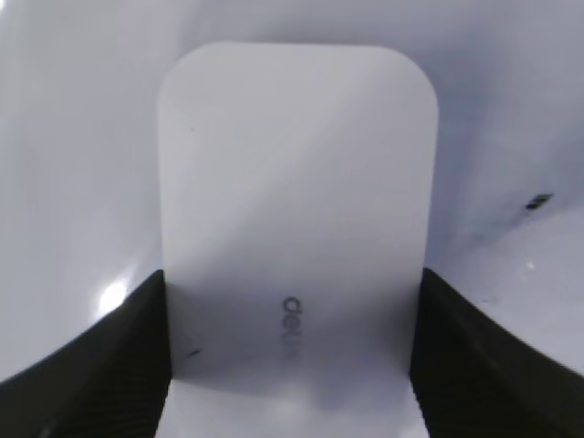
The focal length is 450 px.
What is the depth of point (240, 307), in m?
0.11
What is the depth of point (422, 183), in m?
0.10
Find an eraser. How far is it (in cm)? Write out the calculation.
Pixel: (296, 218)
Edge pixels: (161, 240), (425, 240)
Size in the image = 425 − 161 = 264 px
Real size ≈ 6.1 cm
Depth = focal length × real size ÷ size in the image = 450 × 6.1 ÷ 264 = 10.4 cm
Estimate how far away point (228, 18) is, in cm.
12.5
